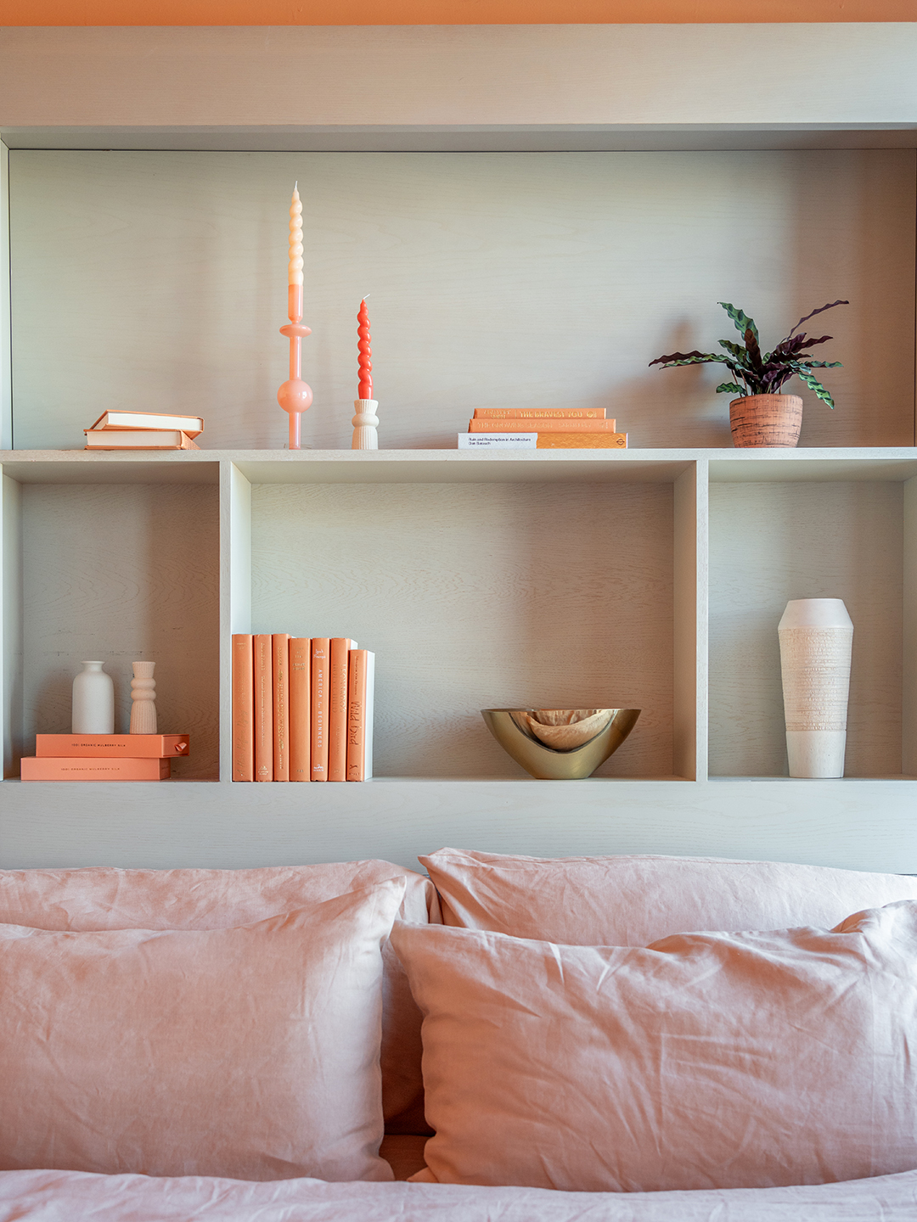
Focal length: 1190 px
Please give distance of the tall white textured vase at x=816, y=685 from the brass bowl at x=550, y=757. [m]
Answer:
The distance is about 0.40 metres.
camera to the brass bowl at x=550, y=757 distance pls
[m]
Answer:
It's roughly 1.70 metres from the lens.
What's the camera depth reading for the tall white textured vase at x=816, y=685 (m)?
Answer:
The depth is 1.72 metres.
How far into the scene is the orange hardcover book at x=111, y=746, counting from the camera (m)?
Answer:
The orange hardcover book at x=111, y=746 sits about 1.72 metres away.
